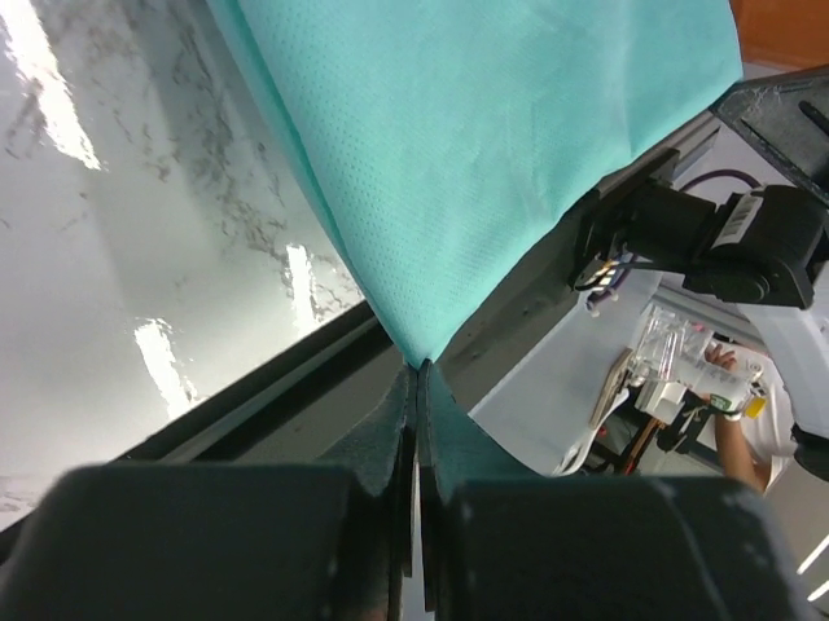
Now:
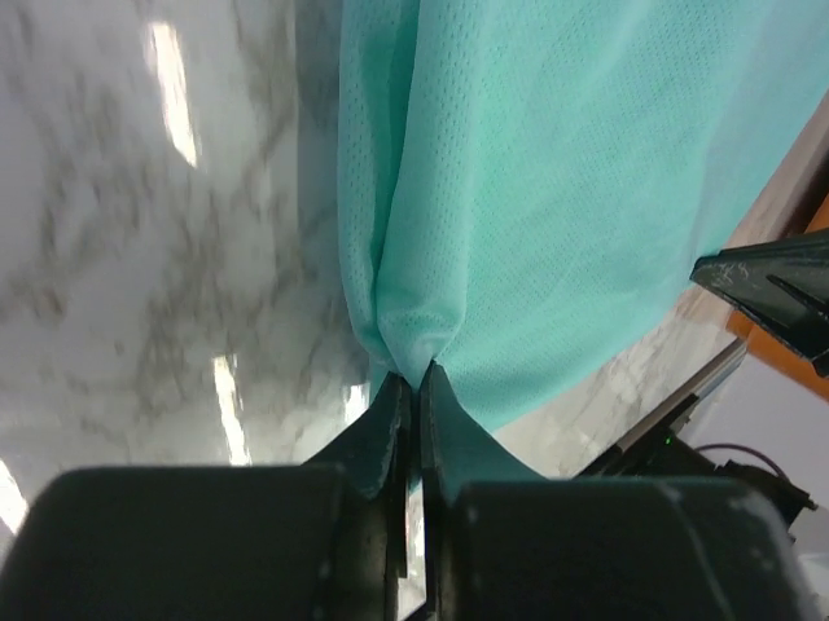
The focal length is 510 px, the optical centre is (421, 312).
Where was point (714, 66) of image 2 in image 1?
out of view
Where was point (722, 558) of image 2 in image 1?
on the gripper
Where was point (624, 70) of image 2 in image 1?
out of view
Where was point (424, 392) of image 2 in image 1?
on the gripper
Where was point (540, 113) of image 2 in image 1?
out of view
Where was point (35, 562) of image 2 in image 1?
on the gripper
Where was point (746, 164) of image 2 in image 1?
out of view
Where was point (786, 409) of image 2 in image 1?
hidden
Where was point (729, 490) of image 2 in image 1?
on the gripper
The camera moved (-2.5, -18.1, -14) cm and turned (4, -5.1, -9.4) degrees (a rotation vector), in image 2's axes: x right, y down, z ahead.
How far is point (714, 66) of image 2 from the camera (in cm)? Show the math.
Same point in image 1: out of view, so can't triangulate
Depth by eye ≈ 19.0 cm
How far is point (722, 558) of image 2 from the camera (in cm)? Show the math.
Same point in image 1: it moves with the camera, so can't triangulate
Depth by eye ≈ 3.0 cm
